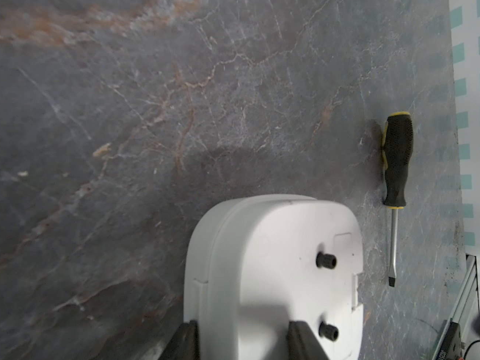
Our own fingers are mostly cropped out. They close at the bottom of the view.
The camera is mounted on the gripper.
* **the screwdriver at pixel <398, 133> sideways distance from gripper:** Right: 0.142 m.
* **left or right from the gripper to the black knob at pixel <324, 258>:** Right.
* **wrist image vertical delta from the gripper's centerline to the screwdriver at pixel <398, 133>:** Up: 0.038 m.
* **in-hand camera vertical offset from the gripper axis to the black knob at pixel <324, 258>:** Up: 0.020 m.
